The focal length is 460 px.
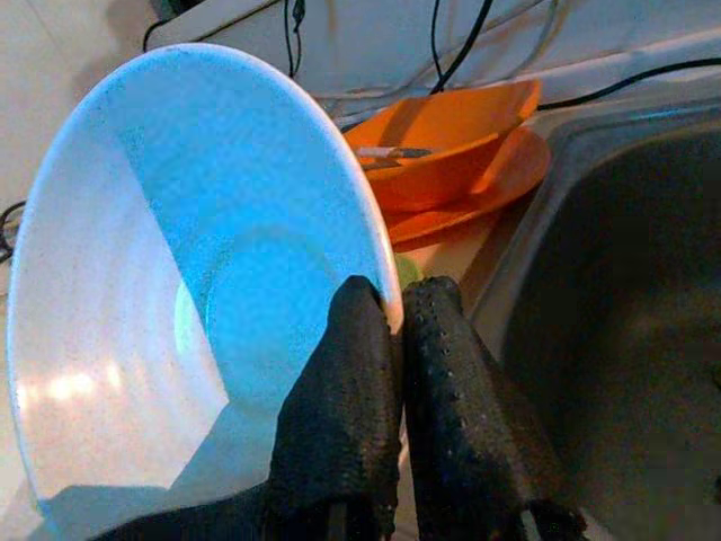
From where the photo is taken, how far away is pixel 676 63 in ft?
1.30

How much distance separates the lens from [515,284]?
0.26 m

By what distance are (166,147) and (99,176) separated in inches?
1.23

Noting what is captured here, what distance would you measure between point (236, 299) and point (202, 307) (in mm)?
19

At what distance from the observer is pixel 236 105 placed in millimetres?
128

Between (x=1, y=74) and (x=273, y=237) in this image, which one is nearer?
(x=273, y=237)

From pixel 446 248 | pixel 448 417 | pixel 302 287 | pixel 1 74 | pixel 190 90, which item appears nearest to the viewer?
pixel 448 417

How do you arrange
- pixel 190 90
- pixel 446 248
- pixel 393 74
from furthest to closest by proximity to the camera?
pixel 393 74 > pixel 446 248 > pixel 190 90

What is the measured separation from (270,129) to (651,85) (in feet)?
1.38

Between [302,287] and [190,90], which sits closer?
[190,90]

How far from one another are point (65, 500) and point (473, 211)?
0.889 ft

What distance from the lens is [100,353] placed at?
17.8 centimetres

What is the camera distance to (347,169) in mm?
88

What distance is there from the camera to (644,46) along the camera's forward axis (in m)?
0.41

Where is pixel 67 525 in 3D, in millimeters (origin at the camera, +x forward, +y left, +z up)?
(139, 90, -82)

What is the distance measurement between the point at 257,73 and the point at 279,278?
0.08 meters

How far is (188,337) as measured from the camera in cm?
18.5

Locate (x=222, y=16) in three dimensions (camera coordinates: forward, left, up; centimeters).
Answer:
(64.3, 19.5, 35.1)

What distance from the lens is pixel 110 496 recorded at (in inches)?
5.97

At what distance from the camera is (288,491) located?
56 millimetres

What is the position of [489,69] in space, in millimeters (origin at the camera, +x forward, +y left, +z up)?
(491, -142, 210)

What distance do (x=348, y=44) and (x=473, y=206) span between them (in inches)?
13.25

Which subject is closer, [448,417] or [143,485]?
[448,417]
